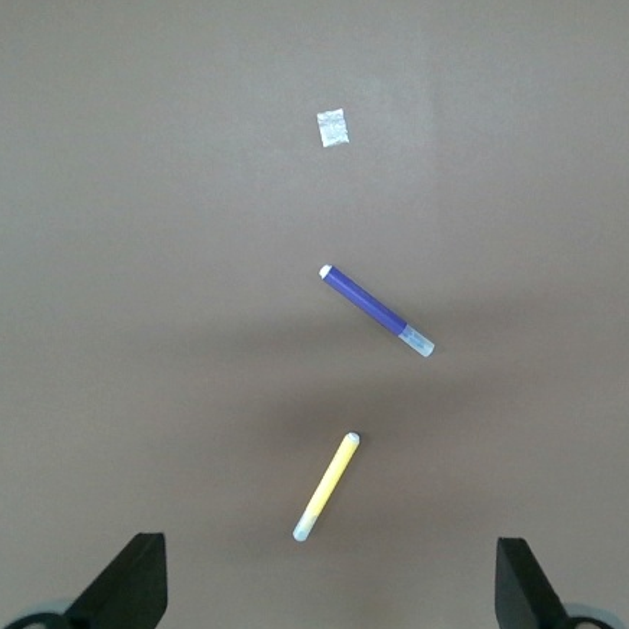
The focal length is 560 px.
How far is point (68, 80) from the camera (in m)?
0.492
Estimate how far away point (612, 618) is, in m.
0.628
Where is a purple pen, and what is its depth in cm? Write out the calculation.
Pixel: (332, 274)
Endpoints: (321, 268), (430, 351)
Span in the image = sqrt((430 - 321)^2 + (351 - 268)^2) = 137 px
Real span: about 13.3 cm
Distance = focal length * real span / span in the image = 560 * 13.3 / 137 = 54.4 cm
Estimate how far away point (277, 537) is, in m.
0.600
